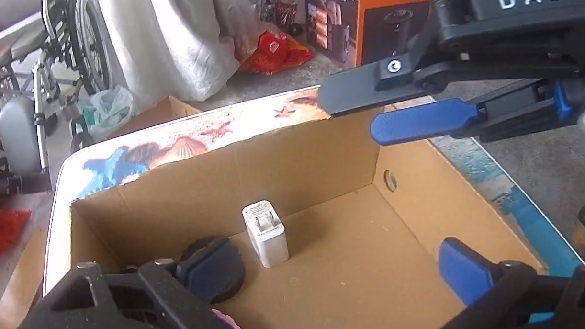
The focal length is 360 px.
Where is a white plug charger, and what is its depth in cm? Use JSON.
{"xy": [264, 232], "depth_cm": 30.2}
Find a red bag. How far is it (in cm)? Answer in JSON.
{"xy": [276, 51], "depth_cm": 143.7}
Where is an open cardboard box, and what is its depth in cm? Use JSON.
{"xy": [381, 177], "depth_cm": 38.2}
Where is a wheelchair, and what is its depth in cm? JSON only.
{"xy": [46, 24], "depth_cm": 82.1}
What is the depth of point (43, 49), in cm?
83.9
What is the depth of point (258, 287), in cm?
31.2
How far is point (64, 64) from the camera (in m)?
1.043
